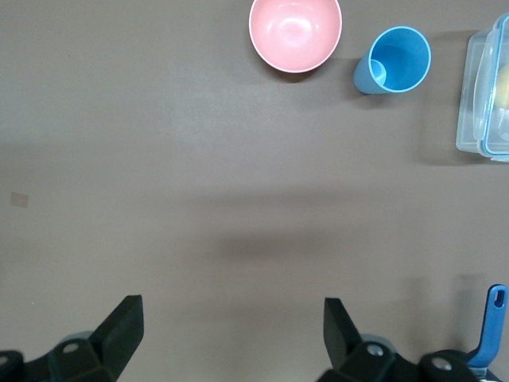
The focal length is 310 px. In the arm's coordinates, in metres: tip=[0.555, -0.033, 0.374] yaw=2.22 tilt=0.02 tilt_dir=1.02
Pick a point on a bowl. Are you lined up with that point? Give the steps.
Bowl: pixel (296, 33)
Going straight down, the gripper lands at: (246, 198)
Error right in the image ~ 0.082 m
Error up in the image ~ 0.263 m
Image right, in the arm's axes = (cos(yaw), sin(yaw)) = (cos(2.22), sin(2.22)) = (-0.605, 0.797)
Image up, in the arm's axes = (-sin(yaw), cos(yaw)) = (-0.797, -0.605)
Move = error right * image right + error up * image up = 0.082 * (-0.605, 0.797) + 0.263 * (-0.797, -0.605) = (-0.259, -0.094) m
Target = tip + move = (0.555, -0.033) + (-0.259, -0.094) = (0.296, -0.127) m
Distance to move = sqrt((-0.259)**2 + (-0.094)**2) = 0.276 m
Lined up (within 0.02 m)? 0.276 >= 0.02, so no
